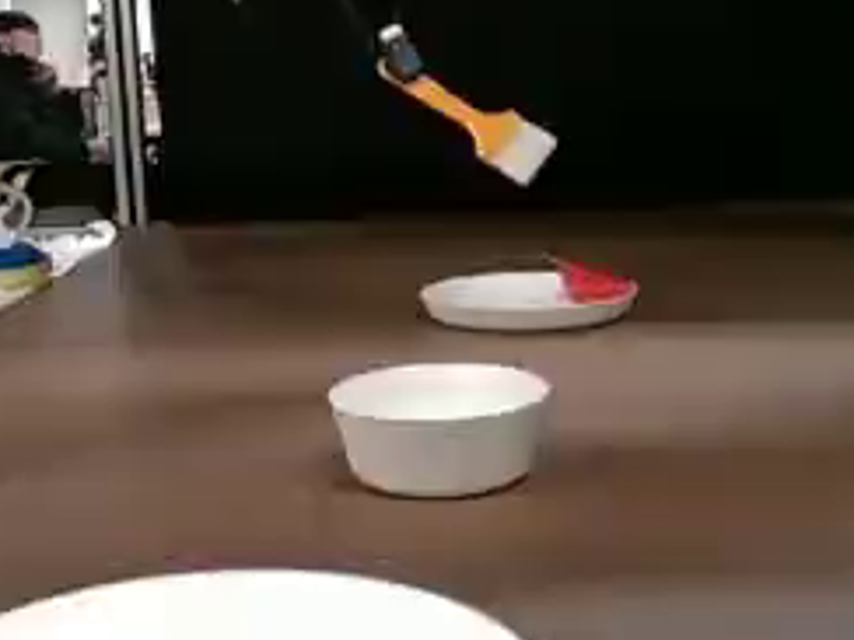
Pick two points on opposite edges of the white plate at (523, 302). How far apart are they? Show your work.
Real span ≈ 17.7 cm
Edges: (421, 300), (635, 300)
Span in the image = 635 − 421 = 214 px
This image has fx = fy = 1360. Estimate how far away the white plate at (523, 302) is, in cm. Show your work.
Depth = focal length × real span ÷ span in the image = 1360 × 17.7 ÷ 214 = 112.5 cm
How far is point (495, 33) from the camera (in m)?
1.810
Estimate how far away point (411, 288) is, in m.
1.301
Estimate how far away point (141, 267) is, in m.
1.523
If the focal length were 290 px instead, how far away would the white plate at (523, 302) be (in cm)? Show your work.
Depth = focal length × real span ÷ span in the image = 290 × 17.7 ÷ 214 = 24.0 cm
